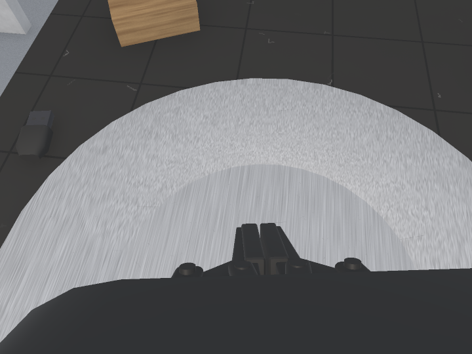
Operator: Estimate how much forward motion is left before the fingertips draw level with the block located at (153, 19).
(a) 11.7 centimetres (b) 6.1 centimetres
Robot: a
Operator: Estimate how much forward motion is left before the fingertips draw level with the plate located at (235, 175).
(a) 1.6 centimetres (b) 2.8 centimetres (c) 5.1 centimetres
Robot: c
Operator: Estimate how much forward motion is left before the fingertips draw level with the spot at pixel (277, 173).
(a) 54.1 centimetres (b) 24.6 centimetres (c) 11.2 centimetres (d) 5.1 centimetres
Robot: d
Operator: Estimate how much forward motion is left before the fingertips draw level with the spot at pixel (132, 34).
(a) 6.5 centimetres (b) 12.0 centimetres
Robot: b
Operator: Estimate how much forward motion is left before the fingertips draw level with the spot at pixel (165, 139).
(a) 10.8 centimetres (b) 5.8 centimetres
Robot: b
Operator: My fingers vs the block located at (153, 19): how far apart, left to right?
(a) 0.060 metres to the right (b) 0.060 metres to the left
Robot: b
